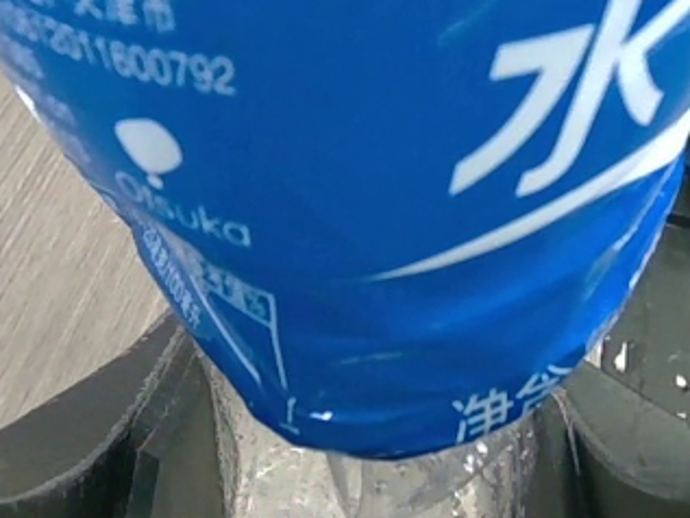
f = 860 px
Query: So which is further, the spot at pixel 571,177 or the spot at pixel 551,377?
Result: spot at pixel 551,377
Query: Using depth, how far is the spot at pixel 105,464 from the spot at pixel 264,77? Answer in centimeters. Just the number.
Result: 4.2
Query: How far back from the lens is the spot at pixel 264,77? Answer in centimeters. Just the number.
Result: 5.1
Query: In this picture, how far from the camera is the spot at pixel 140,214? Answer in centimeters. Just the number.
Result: 6.7
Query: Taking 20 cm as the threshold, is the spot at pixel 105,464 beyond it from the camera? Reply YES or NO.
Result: NO
